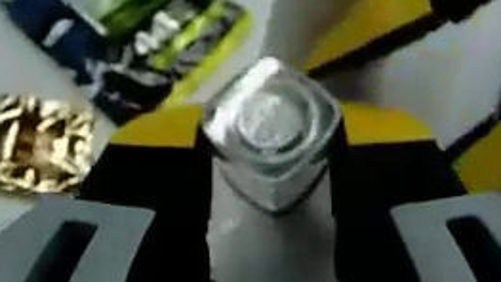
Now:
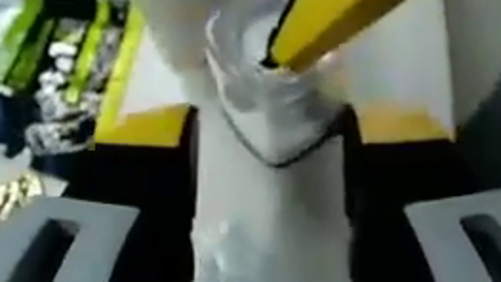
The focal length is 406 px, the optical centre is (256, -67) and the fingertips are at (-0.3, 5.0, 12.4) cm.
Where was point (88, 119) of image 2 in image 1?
[163, 87]
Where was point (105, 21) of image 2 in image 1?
[214, 17]
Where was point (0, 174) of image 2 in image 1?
[60, 92]
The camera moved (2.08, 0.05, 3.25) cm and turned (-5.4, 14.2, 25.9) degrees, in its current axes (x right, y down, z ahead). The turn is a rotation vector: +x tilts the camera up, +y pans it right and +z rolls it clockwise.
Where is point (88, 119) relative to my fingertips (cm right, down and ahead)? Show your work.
Same point in image 1: (163, 87)
Lens distortion: too large to triangulate
Estimated depth ≈ 18.1 cm
Right of the camera ≈ -8.7 cm
Down from the camera ≈ 9.6 cm
Offset = (right, down, depth) − fingertips = (-8.7, 9.6, 18.1) − (-0.3, 5.0, 12.4) = (-8.4, 4.6, 5.7) cm
Between the fingers? no
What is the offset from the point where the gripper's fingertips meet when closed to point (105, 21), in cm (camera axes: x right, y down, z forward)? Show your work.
Same point in image 1: (214, 17)
Lens distortion: too large to triangulate
Estimated depth ≈ 22.8 cm
Right of the camera ≈ -9.1 cm
Down from the camera ≈ 5.3 cm
Offset = (right, down, depth) − fingertips = (-9.1, 5.3, 22.8) − (-0.3, 5.0, 12.4) = (-8.8, 0.3, 10.4) cm
Between the fingers? no
